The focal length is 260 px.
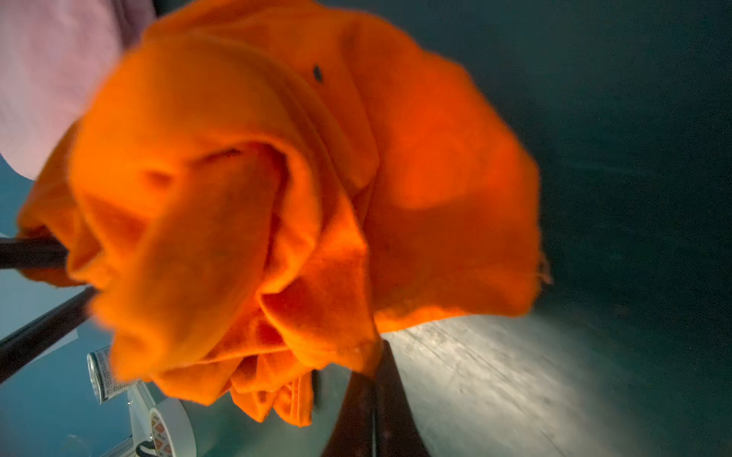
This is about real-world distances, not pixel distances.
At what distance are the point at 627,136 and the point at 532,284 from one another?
0.156 ft

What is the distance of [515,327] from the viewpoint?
0.314 feet

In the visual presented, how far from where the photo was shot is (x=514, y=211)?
3.30 inches

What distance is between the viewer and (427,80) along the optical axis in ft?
0.288

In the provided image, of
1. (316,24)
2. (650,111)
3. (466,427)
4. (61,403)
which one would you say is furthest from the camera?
(61,403)

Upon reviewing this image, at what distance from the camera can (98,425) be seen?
0.593m

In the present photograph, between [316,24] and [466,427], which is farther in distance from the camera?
[466,427]

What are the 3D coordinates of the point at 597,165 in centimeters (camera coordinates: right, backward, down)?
(6.9, -7.6, -1.4)

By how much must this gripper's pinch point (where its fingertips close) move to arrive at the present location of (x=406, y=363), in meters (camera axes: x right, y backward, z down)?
(0.022, -0.033, 0.017)

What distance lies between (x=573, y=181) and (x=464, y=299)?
0.050 metres

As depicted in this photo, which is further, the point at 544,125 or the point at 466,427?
the point at 466,427

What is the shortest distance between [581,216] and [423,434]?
119 millimetres

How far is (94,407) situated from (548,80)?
37.03 inches

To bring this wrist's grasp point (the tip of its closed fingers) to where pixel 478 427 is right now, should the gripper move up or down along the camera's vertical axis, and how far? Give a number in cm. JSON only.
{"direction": "down", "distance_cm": 3.4}

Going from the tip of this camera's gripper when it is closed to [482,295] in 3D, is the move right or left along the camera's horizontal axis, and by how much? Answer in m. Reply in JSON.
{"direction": "right", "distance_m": 0.042}

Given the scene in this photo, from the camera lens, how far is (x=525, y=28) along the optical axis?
0.263 feet

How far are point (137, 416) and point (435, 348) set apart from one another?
0.823 metres

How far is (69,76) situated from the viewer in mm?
209

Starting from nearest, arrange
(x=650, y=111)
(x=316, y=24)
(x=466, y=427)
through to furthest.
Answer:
(x=650, y=111), (x=316, y=24), (x=466, y=427)

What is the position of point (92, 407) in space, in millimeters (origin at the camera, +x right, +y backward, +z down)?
(-610, -571, 398)

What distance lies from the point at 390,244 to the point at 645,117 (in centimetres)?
8.1

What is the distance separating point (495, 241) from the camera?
87 millimetres

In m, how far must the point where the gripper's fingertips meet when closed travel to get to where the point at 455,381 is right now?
0.048

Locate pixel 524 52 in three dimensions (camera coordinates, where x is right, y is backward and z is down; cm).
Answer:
(5.0, -8.1, -4.9)

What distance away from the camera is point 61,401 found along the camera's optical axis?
0.526 m

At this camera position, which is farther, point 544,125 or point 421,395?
point 421,395

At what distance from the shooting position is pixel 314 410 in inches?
6.93
